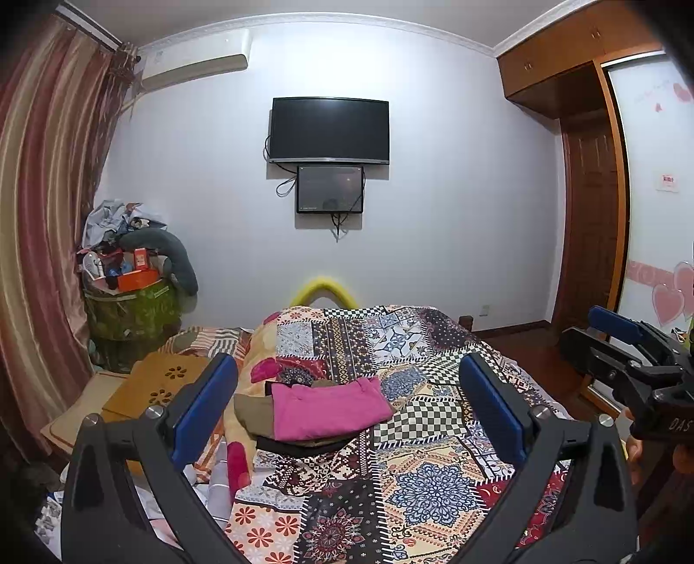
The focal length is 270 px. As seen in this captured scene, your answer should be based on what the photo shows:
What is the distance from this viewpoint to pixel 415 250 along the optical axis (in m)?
1.755

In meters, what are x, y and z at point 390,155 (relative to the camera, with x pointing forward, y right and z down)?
(1.575, 0.268, -0.795)

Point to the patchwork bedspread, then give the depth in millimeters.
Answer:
(416, 477), 319 millimeters

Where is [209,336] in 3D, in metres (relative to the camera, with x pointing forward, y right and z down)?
(1.013, -0.595, 0.244)

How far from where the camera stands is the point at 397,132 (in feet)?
5.074

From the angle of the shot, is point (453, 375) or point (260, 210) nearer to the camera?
point (453, 375)

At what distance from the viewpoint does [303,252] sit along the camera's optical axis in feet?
5.422

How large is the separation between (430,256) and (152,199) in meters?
1.993

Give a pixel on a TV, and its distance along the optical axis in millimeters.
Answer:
(329, 129), 1421 millimeters

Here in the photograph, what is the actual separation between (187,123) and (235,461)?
1899 millimetres

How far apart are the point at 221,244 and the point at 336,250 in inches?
29.35

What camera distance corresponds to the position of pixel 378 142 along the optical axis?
1.483m

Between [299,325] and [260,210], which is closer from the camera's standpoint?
[299,325]

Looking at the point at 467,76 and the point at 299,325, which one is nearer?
the point at 299,325

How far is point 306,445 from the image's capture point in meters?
0.471

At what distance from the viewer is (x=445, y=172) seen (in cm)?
165.3

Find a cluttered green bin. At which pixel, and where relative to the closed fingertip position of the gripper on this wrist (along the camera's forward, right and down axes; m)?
(129,308), offset (0.974, -1.209, 0.126)

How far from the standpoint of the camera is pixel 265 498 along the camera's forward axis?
12.68 inches

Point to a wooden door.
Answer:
[590, 226]

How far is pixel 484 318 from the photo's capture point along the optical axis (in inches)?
78.48

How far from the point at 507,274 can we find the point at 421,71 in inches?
68.04
